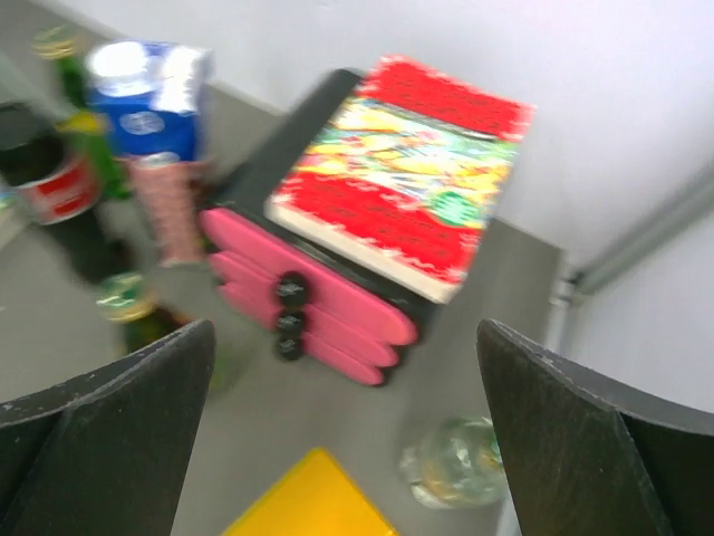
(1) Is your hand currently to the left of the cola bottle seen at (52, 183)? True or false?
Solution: false
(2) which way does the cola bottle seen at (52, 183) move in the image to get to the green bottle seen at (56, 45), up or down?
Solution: up
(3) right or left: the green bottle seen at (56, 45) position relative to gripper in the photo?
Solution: left
